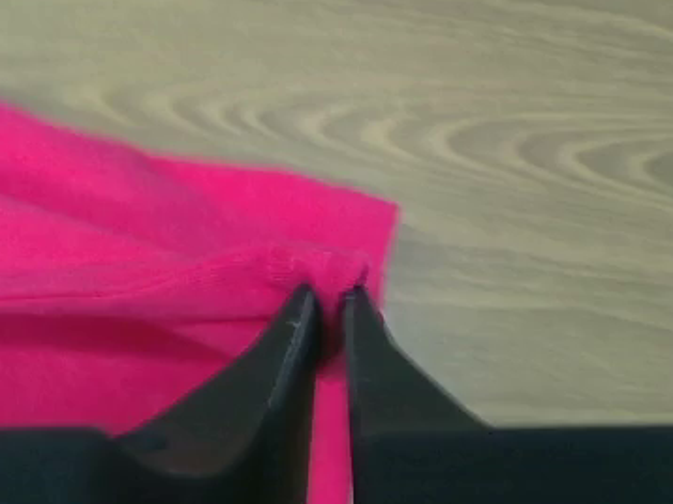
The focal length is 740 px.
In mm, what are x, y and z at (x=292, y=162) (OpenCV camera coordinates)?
(-15, -30, 248)

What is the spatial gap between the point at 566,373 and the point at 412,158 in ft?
0.30

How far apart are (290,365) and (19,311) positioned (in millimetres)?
128

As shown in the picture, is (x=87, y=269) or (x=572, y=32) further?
(x=572, y=32)

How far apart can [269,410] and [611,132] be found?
21.8cm

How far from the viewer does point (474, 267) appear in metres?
0.25

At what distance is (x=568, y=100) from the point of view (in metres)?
0.27

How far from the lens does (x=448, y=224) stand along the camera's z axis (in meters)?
0.25

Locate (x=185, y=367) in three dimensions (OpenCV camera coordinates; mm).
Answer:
(-45, 34, 225)

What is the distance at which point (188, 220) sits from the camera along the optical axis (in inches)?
8.71

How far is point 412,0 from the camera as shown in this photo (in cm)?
26.5

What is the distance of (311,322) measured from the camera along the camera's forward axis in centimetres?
13.0

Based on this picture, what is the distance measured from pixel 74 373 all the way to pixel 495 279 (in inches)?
5.42

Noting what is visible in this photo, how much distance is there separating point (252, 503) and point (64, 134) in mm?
168

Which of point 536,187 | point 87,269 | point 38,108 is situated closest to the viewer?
point 87,269

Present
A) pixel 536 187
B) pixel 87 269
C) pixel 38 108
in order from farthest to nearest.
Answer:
pixel 536 187
pixel 38 108
pixel 87 269

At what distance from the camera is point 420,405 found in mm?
88

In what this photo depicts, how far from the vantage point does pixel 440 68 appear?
26.3 cm

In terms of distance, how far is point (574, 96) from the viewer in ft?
0.89

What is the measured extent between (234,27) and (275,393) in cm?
18.6

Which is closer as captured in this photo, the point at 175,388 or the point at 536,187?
the point at 175,388

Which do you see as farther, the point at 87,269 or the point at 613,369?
the point at 613,369

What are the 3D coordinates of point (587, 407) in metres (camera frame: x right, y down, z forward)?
(0.085, 0.053, 0.251)
